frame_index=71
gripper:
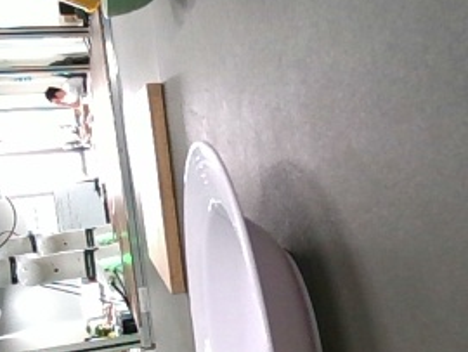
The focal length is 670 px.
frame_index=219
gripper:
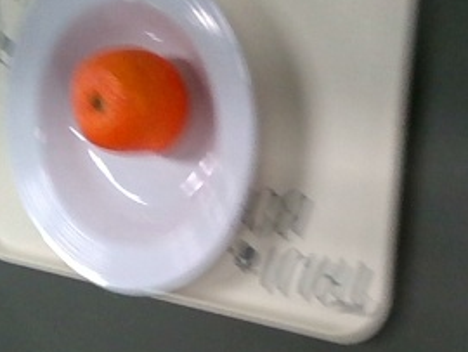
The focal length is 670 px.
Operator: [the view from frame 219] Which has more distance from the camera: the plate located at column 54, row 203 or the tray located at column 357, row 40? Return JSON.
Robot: {"value": "plate"}
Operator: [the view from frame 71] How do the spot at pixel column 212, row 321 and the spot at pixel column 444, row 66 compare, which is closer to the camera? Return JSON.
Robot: {"value": "spot at pixel column 444, row 66"}
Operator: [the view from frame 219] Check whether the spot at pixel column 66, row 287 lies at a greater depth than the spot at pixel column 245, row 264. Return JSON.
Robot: {"value": true}
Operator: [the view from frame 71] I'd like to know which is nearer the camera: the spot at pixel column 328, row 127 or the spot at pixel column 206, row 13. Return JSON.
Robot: {"value": "spot at pixel column 328, row 127"}
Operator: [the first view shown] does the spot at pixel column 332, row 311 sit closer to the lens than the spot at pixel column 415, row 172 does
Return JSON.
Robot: {"value": false}
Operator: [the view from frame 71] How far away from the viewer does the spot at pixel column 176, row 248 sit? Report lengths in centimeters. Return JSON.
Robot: {"value_cm": 76.2}
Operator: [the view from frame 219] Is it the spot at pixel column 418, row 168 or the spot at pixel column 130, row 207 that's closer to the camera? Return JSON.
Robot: {"value": "spot at pixel column 418, row 168"}
